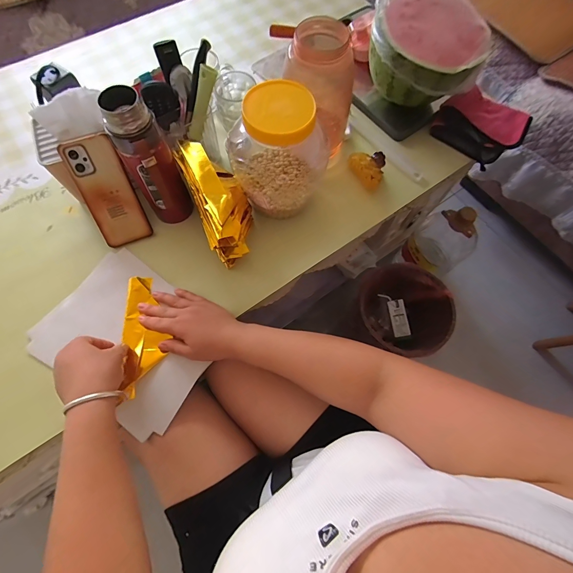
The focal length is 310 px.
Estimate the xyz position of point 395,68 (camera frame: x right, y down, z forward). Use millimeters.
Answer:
(182, -365, 520)

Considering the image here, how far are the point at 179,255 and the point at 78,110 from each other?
0.870ft

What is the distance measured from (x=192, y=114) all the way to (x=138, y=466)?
568 mm

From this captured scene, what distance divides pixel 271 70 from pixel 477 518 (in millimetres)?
800

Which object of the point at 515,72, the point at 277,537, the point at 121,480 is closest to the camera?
the point at 277,537

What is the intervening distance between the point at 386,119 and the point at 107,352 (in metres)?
0.653

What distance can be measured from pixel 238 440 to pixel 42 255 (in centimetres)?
45.5

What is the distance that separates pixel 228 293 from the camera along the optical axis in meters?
0.530

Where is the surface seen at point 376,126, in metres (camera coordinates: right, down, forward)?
(0.182, -0.325, 0.630)

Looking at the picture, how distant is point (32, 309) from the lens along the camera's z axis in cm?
51.1

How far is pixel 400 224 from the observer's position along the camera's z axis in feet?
2.658

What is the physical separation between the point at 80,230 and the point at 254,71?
0.499 metres

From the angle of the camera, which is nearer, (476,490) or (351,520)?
(476,490)

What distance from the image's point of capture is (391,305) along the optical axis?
829 mm

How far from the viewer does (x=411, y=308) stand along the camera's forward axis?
81.2cm

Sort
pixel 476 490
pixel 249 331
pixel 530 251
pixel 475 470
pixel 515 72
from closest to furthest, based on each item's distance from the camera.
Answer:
pixel 476 490, pixel 475 470, pixel 249 331, pixel 515 72, pixel 530 251

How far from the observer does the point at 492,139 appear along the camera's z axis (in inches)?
23.69

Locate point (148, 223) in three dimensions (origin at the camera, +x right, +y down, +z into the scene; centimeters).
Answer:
(-23.7, -10.8, 53.2)

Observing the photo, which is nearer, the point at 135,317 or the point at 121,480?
the point at 121,480

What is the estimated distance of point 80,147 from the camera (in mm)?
463

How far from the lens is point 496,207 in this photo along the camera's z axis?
1.148 metres

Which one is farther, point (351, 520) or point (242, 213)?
point (242, 213)

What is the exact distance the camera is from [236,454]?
0.454 metres
